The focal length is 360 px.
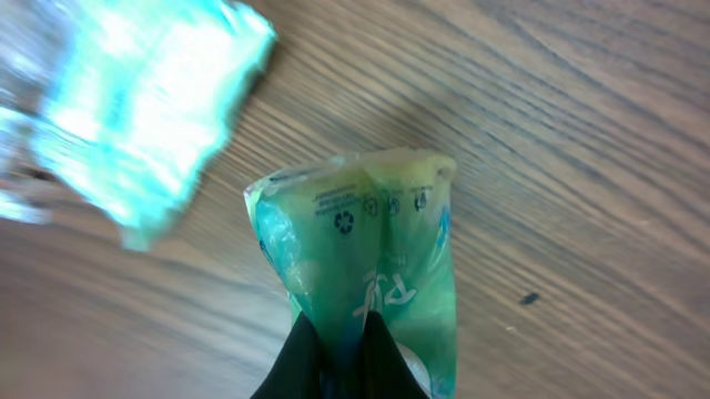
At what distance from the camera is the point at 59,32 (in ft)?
0.52

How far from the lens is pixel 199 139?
163 millimetres

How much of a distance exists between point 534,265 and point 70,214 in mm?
240

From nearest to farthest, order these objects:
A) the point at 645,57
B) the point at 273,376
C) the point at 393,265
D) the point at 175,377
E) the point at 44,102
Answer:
the point at 273,376
the point at 393,265
the point at 645,57
the point at 44,102
the point at 175,377

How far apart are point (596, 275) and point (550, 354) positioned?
0.135 feet

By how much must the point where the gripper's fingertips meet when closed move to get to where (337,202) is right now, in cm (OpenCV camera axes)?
(-0.3, -3.4, -1.8)

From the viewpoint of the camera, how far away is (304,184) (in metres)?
0.08

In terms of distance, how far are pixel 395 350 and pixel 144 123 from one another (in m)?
0.14

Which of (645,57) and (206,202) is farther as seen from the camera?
(206,202)

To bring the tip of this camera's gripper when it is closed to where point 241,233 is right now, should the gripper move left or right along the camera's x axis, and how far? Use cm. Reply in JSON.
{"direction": "left", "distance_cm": 5.5}

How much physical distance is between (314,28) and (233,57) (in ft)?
0.14

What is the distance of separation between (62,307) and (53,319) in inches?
0.42

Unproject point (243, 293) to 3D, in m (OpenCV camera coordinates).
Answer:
(-0.056, 0.049, 0.185)

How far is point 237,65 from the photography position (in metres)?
0.14

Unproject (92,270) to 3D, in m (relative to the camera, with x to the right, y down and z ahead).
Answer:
(-0.145, 0.041, 0.200)

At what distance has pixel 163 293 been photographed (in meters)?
0.19

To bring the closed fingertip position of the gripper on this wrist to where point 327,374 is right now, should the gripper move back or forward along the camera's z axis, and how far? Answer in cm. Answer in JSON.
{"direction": "back", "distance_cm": 1.8}

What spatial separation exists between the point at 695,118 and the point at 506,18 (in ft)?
0.27

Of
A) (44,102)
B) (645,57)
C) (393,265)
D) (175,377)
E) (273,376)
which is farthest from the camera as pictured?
(175,377)

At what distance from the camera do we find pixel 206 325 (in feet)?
0.62

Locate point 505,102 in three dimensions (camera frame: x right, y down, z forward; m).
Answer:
(0.065, -0.040, 0.152)

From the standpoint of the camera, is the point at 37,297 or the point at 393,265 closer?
the point at 393,265

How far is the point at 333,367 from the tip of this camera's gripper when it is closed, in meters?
0.02

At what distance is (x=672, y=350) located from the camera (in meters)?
0.15

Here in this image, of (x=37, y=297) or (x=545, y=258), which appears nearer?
(x=545, y=258)

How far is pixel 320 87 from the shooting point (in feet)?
0.54

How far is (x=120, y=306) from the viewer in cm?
19.9
